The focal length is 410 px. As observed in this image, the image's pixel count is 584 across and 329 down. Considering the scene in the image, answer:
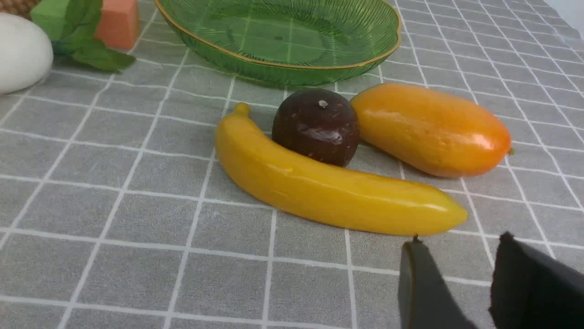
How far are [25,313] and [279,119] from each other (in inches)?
7.03

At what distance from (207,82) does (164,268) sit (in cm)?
19.2

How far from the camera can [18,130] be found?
287 mm

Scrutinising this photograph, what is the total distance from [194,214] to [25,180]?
0.349 feet

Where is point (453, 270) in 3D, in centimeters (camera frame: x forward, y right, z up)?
(26.0, 9.6, -6.2)

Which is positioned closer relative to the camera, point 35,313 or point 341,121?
point 35,313

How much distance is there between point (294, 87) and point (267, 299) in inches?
8.59

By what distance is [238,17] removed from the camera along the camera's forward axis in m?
0.47

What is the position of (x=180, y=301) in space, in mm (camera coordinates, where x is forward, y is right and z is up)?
(217, -63, -68)

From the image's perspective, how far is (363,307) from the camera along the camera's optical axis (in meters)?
0.23

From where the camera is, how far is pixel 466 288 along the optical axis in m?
0.25

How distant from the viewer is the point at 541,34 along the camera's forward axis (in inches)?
23.16

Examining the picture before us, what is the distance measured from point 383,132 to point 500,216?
0.10m

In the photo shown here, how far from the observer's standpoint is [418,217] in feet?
0.85

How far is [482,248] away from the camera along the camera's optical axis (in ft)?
0.91

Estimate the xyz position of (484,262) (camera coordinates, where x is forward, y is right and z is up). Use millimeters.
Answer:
(269, 119, -59)

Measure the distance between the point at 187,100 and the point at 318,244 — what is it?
0.17m

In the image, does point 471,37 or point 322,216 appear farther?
point 471,37

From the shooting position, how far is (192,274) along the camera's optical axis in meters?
0.23

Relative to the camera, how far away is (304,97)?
0.932ft

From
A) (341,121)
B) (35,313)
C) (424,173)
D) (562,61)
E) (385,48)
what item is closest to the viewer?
(35,313)

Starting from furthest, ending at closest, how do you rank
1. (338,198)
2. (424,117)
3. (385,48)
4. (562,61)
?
(562,61) > (385,48) > (424,117) > (338,198)
